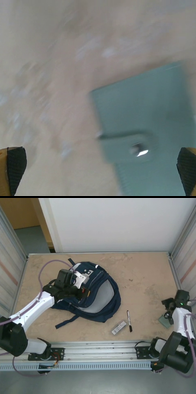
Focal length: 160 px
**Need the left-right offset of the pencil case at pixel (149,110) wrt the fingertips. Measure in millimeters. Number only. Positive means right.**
37

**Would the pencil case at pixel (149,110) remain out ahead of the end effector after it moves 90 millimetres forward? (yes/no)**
no

